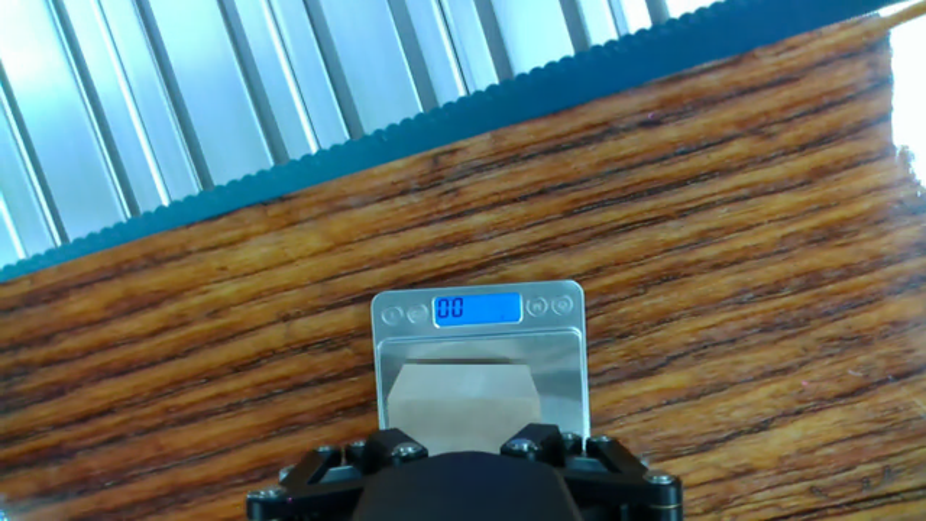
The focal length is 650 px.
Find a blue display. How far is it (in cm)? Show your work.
Pixel: (478, 307)
Edge pixels: (435, 312), (521, 307)
Apparent span = √((521 - 435)² + (312 - 307)²) = 86 px
Real span ≈ 4.3 cm
Depth = focal length · real span / apparent span = 650 · 4.3 / 86 = 32.5 cm
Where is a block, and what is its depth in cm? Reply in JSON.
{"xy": [462, 394], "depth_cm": 24.0}
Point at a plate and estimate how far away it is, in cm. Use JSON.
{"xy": [562, 361], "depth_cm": 32.3}
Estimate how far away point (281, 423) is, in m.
0.339
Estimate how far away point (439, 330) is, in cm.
32.3
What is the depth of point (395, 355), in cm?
32.4
